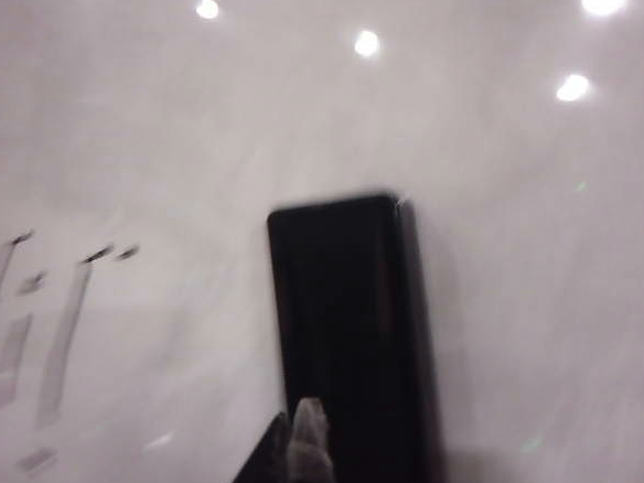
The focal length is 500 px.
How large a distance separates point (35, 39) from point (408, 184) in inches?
7.95

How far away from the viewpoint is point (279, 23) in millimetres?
197

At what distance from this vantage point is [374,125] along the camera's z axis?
18.3 centimetres

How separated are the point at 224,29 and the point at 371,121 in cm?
7.6

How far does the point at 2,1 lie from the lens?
0.26m

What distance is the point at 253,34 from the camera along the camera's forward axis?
0.20 m

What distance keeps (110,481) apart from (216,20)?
209 mm

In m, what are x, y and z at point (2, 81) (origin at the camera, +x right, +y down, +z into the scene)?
(-0.163, -0.082, 0.258)

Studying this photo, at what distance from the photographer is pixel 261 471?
0.265 ft

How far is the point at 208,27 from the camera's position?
210 mm

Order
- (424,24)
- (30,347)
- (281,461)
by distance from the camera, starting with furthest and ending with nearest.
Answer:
(30,347) → (424,24) → (281,461)

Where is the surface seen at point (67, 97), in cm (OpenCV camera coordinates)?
(-12.1, -6.9, 24.1)

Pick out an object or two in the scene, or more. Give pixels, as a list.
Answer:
- black rectangular magnetic eraser (347,346)

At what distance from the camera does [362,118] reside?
0.605ft

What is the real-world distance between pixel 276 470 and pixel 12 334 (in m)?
0.23

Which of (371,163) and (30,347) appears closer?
(371,163)

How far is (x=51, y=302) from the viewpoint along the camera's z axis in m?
0.25
